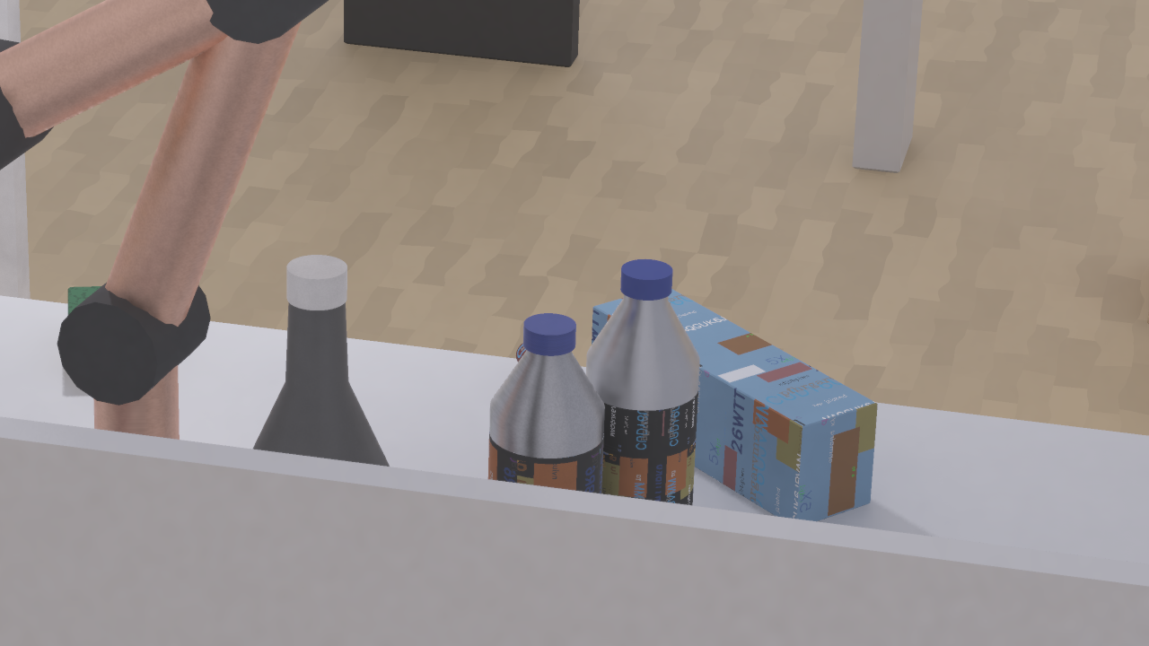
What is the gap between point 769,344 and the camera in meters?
2.244

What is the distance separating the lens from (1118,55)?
5129 millimetres

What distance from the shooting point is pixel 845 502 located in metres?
2.188

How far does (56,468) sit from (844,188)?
3091mm

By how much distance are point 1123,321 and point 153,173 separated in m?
2.490

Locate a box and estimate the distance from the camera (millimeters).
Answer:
(773, 421), 2162 millimeters

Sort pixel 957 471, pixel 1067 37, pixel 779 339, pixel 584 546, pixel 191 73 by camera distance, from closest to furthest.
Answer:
pixel 584 546 → pixel 191 73 → pixel 957 471 → pixel 779 339 → pixel 1067 37

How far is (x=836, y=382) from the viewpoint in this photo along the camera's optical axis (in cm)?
219.7

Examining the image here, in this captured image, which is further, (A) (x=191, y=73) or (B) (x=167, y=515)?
(A) (x=191, y=73)

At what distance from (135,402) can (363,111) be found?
2.831m

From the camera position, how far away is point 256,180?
4.602 meters

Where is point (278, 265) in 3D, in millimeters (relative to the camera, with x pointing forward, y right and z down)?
(4360, -363, -71)

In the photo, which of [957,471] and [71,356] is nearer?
[71,356]

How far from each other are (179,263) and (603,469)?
0.939ft

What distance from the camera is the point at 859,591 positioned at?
1.551 m

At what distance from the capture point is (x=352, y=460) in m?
1.785

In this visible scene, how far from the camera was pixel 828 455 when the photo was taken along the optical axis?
2.163 meters

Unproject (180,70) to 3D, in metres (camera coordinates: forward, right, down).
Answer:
(4.955, -0.549, -0.353)
